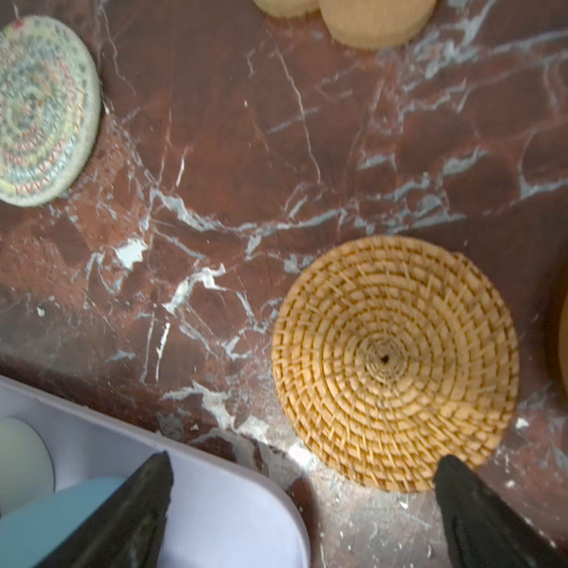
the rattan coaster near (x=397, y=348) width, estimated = 0.106 meters
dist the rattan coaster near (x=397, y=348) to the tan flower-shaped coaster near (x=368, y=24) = 0.133 meters
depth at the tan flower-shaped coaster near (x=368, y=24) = 0.140 meters
